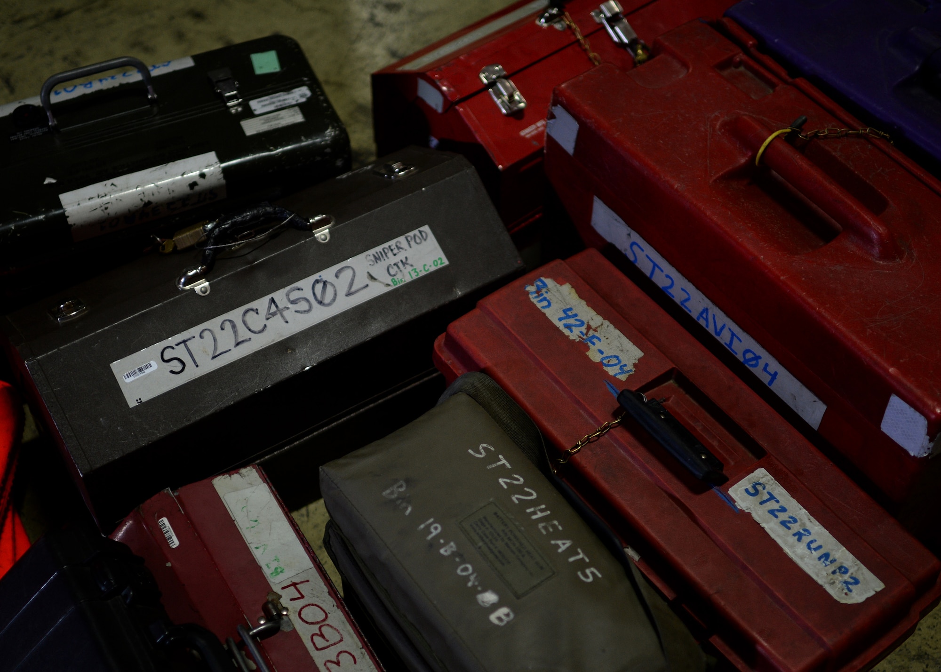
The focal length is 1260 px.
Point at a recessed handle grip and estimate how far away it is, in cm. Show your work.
Position in the image: (818, 189)
Endpoints: (736, 119), (899, 257)
Apparent size = sqrt((899 - 736)**2 + (257 - 119)**2) = 214 px
Physical size ~ 19.8 cm
Distance = focal length * physical size / apparent size = 1260 * 19.8 / 214 = 116.6 cm
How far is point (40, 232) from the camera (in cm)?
129.4
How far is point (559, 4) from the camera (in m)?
1.483
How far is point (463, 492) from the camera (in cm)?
108.5
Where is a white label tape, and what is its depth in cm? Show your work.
Position in the image: (277, 314)
Endpoints: (122, 385), (435, 244)
Apparent size = sqrt((435 - 122)**2 + (385 - 244)**2) = 343 px
Physical size ~ 34.3 cm
Distance = focal length * physical size / apparent size = 1260 * 34.3 / 343 = 126.0 cm
